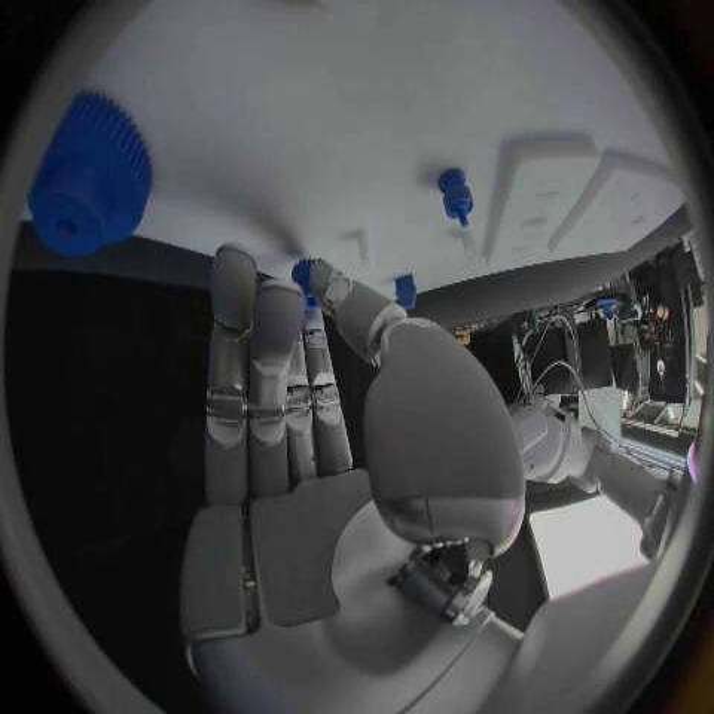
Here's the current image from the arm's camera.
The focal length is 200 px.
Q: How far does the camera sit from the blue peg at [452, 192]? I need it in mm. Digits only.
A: 73
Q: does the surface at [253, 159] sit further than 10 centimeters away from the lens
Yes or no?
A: No.
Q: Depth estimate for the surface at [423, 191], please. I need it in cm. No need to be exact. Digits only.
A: 9
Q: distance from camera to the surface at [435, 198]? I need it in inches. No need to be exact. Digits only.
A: 4
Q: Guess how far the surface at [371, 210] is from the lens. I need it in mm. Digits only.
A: 98
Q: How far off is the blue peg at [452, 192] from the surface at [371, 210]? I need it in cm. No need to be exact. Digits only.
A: 4
